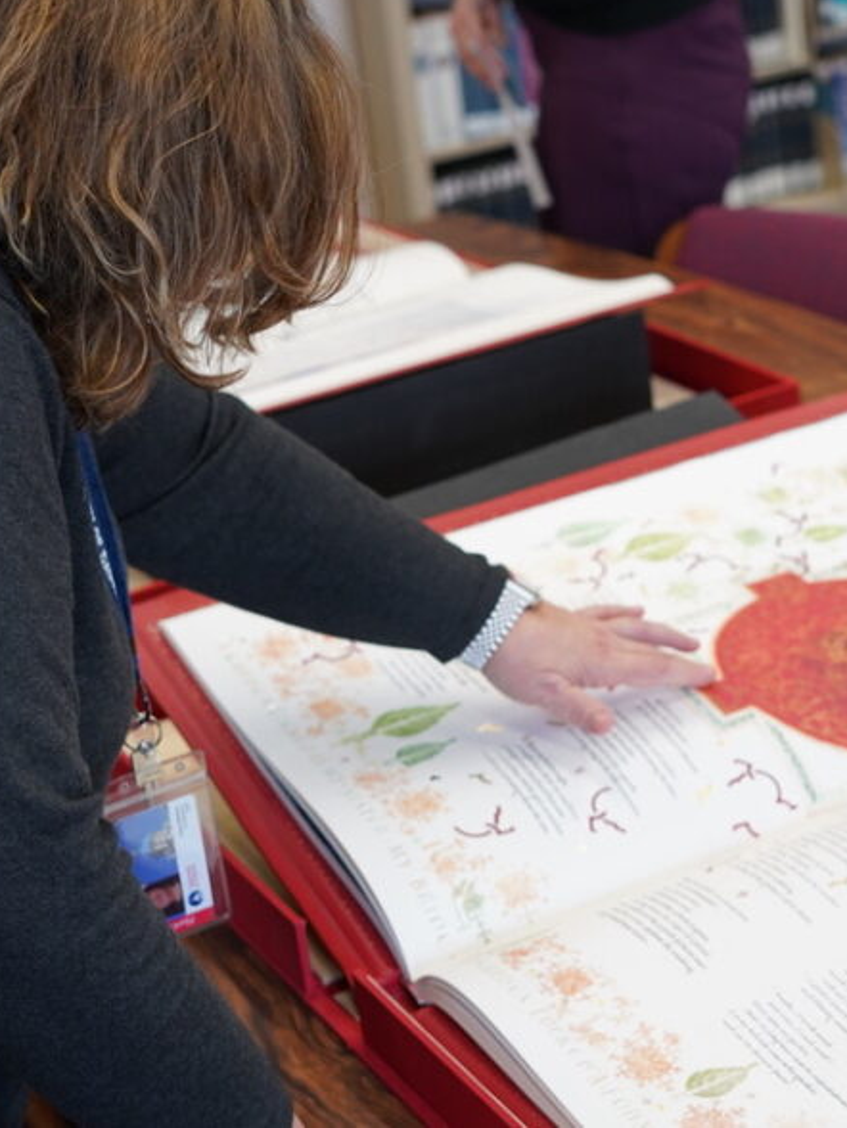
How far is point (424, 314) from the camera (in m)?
1.792
